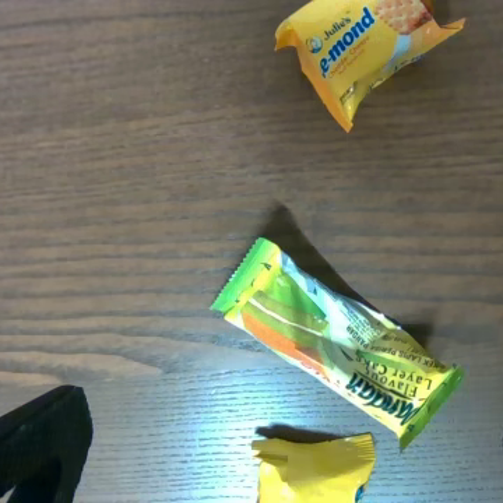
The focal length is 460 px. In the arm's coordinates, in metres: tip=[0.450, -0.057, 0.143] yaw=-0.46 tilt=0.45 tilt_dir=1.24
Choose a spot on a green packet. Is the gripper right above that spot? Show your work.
Green packet: pixel (326, 333)
Going straight down, the gripper lands at: (308, 319)
Offset right in the image ≈ 0.009 m
Offset up in the image ≈ -0.008 m
Image right, in the arm's axes = (cos(yaw), sin(yaw)) = (cos(-0.46), sin(-0.46)) = (0.896, -0.444)
Image up, in the arm's axes = (-sin(yaw), cos(yaw)) = (0.444, 0.896)
Move = offset right × image right + offset up × image up = 0.009 × (0.896, -0.444) + (-0.008) × (0.444, 0.896) = (0.005, -0.011) m
New position = tip + move = (0.450, -0.057) + (0.005, -0.011) = (0.455, -0.068) m
Distance to move = √(0.005² + (-0.011)²) = 0.012 m
Lined up (within 0.02 m)? 0.012 < 0.02, so yes
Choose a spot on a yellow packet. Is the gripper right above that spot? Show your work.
Yellow packet: pixel (310, 472)
Going straight down, the gripper lands at: (308, 319)
Offset right in the image ≈ 0.002 m
Offset up in the image ≈ -0.079 m
Image right, in the arm's axes = (cos(yaw), sin(yaw)) = (cos(-0.46), sin(-0.46)) = (0.896, -0.444)
Image up, in the arm's axes = (-sin(yaw), cos(yaw)) = (0.444, 0.896)
Move = offset right × image right + offset up × image up = 0.002 × (0.896, -0.444) + (-0.079) × (0.444, 0.896) = (-0.033, -0.072) m
New position = tip + move = (0.450, -0.057) + (-0.033, -0.072) = (0.417, -0.129) m
Distance to move = √((-0.033)² + (-0.072)²) = 0.079 m
Lined up (within 0.02 m)? 0.079 ≥ 0.02, so no
